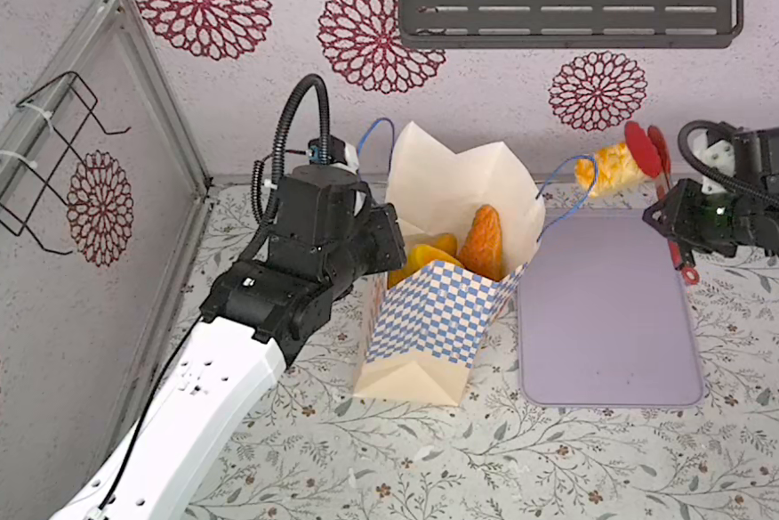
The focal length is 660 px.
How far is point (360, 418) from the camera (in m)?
0.942
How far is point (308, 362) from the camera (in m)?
0.996
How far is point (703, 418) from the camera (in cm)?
93.9
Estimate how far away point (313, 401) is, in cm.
95.8
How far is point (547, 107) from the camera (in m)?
1.178
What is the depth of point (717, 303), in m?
1.070
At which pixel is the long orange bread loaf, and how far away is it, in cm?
(482, 253), 93.4 cm
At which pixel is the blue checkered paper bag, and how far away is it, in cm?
(429, 328), 84.5 cm
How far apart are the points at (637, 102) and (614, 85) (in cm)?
6.3
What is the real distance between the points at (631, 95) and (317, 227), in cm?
76.6
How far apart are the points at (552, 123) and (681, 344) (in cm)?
45.7
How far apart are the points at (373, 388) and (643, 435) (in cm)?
38.2
